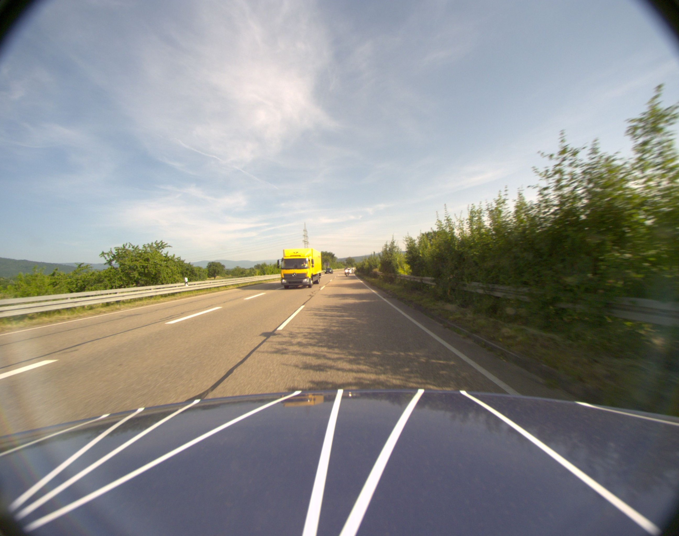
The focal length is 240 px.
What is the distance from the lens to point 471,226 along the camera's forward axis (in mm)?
6696

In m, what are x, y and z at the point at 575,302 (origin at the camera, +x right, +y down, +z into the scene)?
(3.77, 0.52, 3.83)

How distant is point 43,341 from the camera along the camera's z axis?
6312 millimetres

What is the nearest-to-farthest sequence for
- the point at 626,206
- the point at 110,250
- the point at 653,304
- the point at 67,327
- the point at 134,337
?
1. the point at 653,304
2. the point at 626,206
3. the point at 134,337
4. the point at 67,327
5. the point at 110,250

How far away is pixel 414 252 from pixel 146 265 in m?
28.8

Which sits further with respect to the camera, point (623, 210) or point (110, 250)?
point (110, 250)

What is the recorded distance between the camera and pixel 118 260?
2715cm

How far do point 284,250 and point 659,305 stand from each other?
1940 centimetres

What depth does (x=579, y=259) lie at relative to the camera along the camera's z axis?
12.0 ft

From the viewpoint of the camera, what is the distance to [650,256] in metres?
3.17

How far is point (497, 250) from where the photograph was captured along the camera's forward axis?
5.87 metres

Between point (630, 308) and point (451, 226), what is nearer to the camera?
point (630, 308)

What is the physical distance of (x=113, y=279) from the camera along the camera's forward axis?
83.7 feet

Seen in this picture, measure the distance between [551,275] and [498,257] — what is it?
87.2 inches

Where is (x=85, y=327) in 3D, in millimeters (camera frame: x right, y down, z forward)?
(-8531, 1885, 7950)

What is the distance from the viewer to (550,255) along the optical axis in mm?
4118

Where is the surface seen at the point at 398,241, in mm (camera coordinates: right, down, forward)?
(4364, -2191, 18175)

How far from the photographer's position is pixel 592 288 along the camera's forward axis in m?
3.51

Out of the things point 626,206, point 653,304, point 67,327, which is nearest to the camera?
point 653,304

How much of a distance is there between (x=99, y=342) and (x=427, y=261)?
1035 centimetres

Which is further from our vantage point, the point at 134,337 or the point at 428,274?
the point at 428,274

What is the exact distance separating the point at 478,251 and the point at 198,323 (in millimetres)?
8711

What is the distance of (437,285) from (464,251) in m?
2.19
